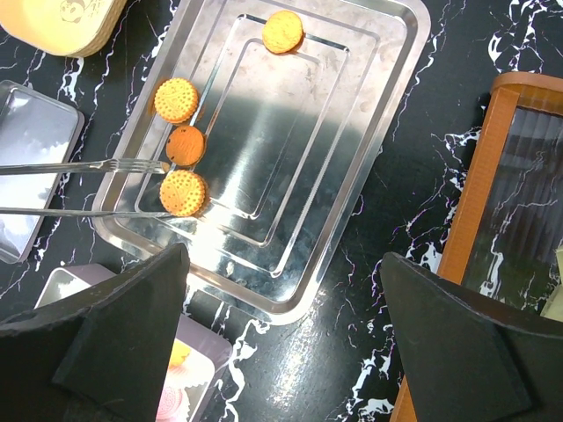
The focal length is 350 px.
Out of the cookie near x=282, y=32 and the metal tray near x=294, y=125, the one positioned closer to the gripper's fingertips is the metal tray.
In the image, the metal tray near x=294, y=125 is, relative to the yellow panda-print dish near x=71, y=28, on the right.
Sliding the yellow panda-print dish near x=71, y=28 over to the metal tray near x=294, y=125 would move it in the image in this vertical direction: down.
